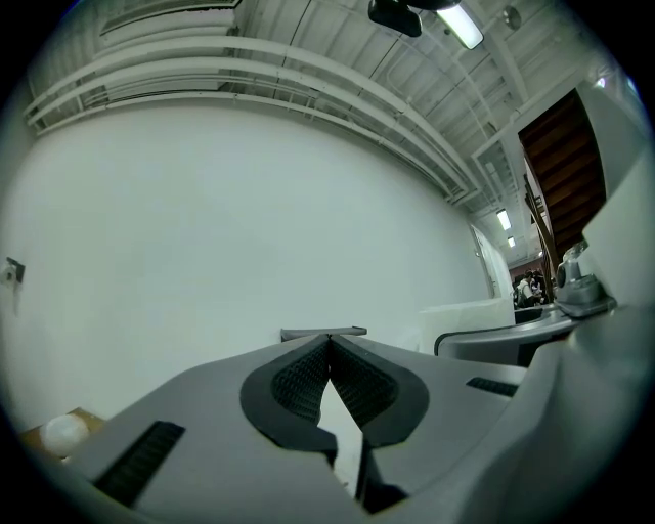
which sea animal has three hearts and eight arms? an octopus
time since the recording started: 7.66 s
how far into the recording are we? 7.66 s
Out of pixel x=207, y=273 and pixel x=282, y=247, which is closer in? pixel x=207, y=273
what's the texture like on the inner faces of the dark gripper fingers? they're covered in a fine, bumpy grid-like texture.
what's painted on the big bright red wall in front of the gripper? the big wall is actually white, not red, and it looks plain with no painting on it.
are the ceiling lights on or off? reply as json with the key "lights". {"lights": "on"}
